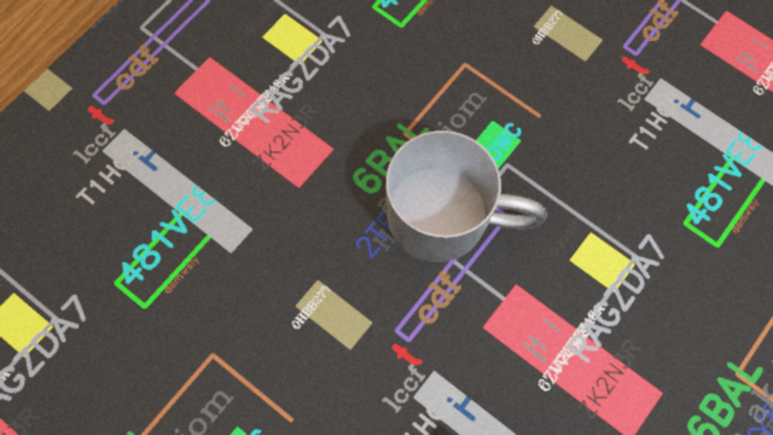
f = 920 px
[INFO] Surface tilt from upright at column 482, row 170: 2 deg
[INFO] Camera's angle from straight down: 20 deg
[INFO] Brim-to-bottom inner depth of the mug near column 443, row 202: 0.058 m
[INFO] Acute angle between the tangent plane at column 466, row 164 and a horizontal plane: 87 deg
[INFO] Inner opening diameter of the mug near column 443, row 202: 0.074 m
